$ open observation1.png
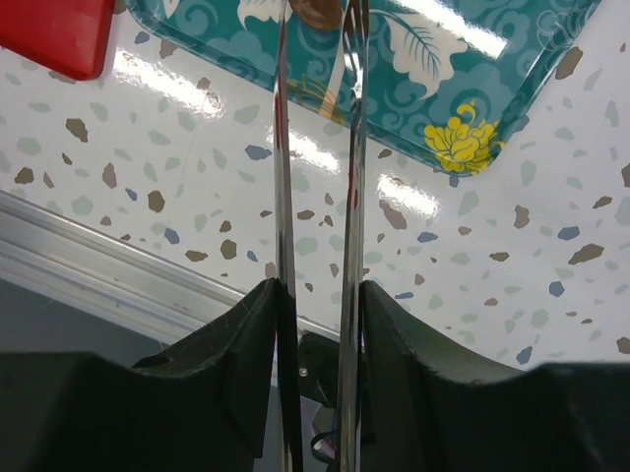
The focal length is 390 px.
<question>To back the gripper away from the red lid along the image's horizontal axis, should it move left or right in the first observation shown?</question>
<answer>right</answer>
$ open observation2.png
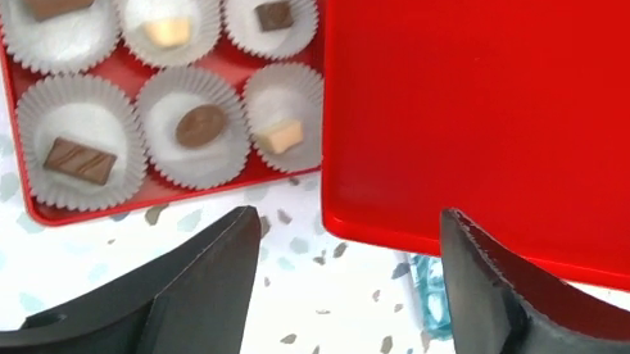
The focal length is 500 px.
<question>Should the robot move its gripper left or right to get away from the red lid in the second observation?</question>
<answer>left</answer>
